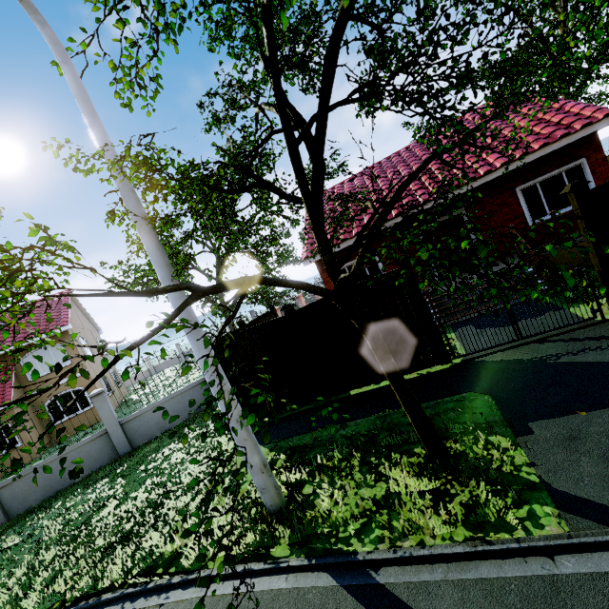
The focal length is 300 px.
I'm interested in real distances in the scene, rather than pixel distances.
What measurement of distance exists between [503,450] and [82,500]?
10.3m

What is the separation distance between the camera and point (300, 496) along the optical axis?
4.88 metres

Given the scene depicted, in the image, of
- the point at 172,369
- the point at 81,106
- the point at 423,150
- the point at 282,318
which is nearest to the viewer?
the point at 81,106

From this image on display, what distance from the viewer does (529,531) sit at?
3.02m

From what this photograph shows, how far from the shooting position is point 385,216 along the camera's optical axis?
400cm

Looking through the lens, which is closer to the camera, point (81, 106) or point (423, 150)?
point (81, 106)

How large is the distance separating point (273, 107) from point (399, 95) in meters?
2.08

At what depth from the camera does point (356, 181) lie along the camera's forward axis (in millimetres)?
15359

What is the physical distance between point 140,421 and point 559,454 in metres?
12.2

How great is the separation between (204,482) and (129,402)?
18435mm

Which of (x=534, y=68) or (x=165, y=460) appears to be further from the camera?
(x=165, y=460)

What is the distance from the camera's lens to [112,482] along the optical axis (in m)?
8.81

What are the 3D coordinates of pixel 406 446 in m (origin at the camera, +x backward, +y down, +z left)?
(-4.87, 2.28, -1.64)

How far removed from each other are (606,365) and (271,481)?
5.37 meters

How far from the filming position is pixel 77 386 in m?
18.9

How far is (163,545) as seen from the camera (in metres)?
4.99

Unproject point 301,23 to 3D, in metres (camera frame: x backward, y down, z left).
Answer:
(-3.79, -3.50, 0.04)

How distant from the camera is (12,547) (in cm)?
739

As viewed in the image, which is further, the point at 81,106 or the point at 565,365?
the point at 565,365

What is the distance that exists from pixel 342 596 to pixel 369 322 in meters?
3.02

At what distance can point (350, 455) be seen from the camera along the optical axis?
5.24 meters

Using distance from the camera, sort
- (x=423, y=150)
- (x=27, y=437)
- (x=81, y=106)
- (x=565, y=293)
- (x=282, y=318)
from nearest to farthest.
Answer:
(x=565, y=293), (x=81, y=106), (x=282, y=318), (x=423, y=150), (x=27, y=437)

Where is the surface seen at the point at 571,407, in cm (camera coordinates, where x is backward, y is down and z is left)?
(-417, 141, -365)
